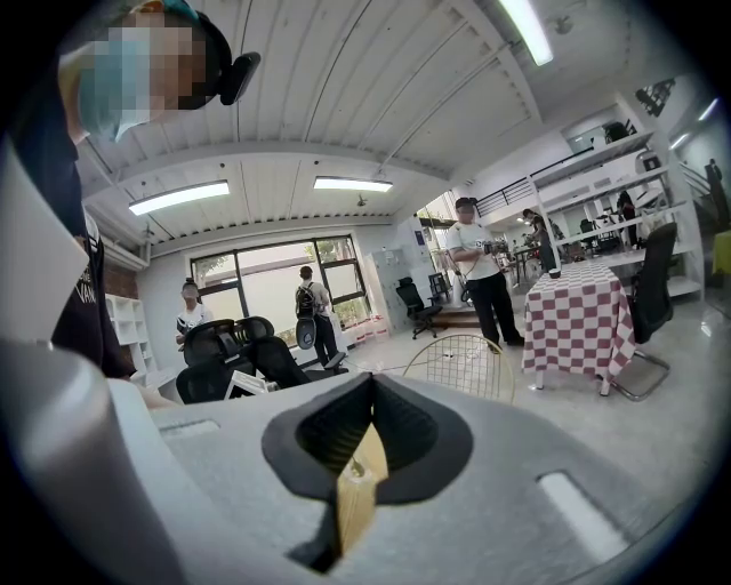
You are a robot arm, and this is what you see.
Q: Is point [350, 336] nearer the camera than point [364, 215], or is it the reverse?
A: Looking at point [350, 336] and point [364, 215], what sits nearer the lens is point [350, 336].
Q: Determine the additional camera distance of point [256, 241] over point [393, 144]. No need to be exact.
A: The additional distance from the camera to point [256, 241], beyond point [393, 144], is 1.1 m.
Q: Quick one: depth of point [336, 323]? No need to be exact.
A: From where the picture was taken, point [336, 323] is about 3.2 m away.
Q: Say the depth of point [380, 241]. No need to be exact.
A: The camera depth at point [380, 241] is 4.5 m.
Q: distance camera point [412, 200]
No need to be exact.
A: Point [412, 200] appears at a camera distance of 4.0 m.
